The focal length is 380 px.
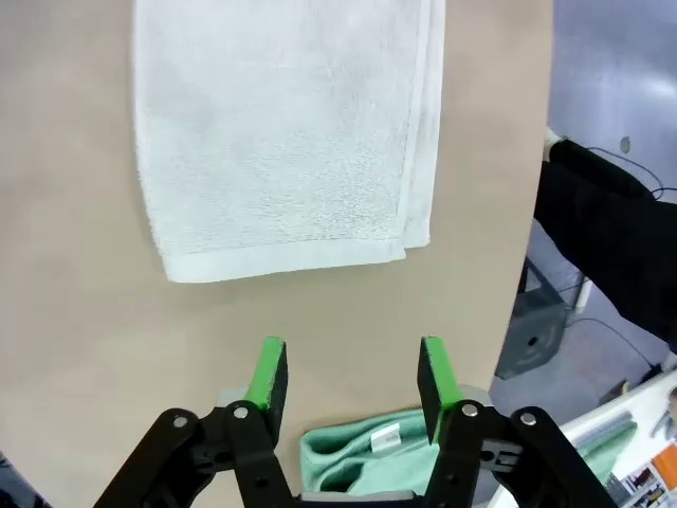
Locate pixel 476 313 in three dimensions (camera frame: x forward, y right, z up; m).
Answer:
(0.320, 0.119, -0.045)

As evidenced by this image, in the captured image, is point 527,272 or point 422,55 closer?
point 422,55

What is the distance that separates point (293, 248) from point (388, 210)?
0.069 meters

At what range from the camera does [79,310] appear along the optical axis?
0.240 meters

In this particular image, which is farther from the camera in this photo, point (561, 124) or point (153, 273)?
point (561, 124)

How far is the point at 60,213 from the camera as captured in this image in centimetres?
20.6

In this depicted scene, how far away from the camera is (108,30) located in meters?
0.163

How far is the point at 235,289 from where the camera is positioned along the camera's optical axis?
0.854 feet

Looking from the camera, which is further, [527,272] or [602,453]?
[527,272]

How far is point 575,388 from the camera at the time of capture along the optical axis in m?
2.075

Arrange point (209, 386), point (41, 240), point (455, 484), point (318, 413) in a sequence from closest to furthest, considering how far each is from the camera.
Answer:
point (455, 484) → point (41, 240) → point (209, 386) → point (318, 413)

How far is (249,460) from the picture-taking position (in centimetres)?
8.2

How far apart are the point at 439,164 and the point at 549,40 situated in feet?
0.436

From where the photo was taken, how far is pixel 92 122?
7.36 inches

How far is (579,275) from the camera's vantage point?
5.240 ft

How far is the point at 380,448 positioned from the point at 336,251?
219 millimetres

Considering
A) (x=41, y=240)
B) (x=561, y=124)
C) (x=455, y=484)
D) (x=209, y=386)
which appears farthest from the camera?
(x=561, y=124)

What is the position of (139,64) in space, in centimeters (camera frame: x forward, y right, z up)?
(17.8, -11.5, 11.3)

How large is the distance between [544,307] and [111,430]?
110.3 centimetres

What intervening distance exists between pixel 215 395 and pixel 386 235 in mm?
195

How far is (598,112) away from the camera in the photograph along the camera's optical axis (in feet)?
4.019

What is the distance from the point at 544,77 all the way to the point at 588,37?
137.6cm

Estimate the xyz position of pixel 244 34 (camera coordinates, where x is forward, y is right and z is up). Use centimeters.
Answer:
(18.5, -5.4, 12.8)
